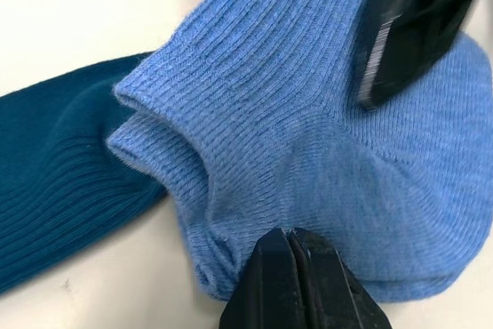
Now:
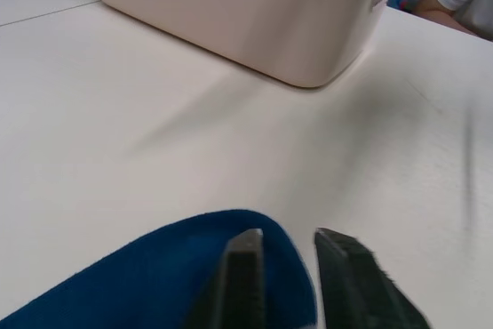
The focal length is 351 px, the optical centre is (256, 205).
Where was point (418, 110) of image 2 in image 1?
out of view
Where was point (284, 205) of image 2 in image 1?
out of view
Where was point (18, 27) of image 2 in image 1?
out of view
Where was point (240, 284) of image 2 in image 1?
on the gripper
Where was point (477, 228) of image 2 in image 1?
out of view
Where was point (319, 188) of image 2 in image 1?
out of view
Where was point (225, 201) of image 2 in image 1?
out of view
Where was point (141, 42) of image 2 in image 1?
out of view
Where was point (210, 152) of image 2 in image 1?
out of view
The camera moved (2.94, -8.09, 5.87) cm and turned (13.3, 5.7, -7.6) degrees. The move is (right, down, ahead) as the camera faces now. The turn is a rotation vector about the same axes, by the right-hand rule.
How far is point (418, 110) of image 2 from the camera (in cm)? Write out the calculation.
In image 1: out of view, so can't triangulate
Estimated depth ≈ 27.7 cm
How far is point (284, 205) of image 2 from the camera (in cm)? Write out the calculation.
In image 1: out of view, so can't triangulate
Estimated depth ≈ 17.7 cm
